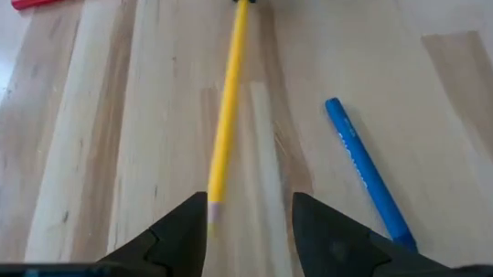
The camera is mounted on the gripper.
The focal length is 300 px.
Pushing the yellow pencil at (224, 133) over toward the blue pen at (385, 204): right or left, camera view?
Right.
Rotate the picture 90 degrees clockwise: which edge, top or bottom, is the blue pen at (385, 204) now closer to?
Bottom.
